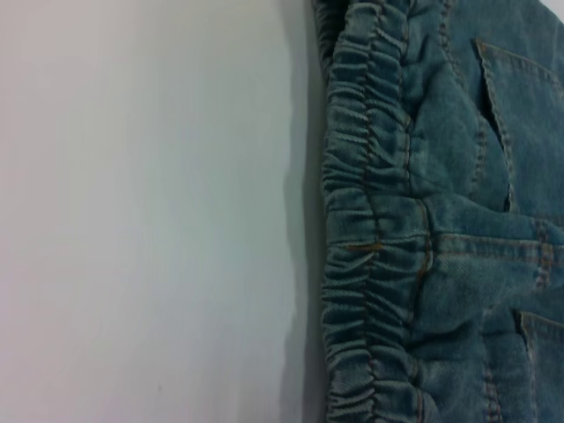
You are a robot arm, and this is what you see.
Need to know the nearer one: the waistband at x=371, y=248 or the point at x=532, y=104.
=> The waistband at x=371, y=248, it seems.
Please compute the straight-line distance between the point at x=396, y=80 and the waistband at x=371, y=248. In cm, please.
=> They're about 8.5 cm apart.
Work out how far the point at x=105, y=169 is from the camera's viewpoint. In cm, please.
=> That's 17.6 cm.
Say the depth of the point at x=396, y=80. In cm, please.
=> Maybe 25.7 cm.
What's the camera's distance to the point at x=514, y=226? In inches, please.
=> I'd say 10.8 in.
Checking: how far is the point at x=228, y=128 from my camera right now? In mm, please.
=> 210 mm, roughly.
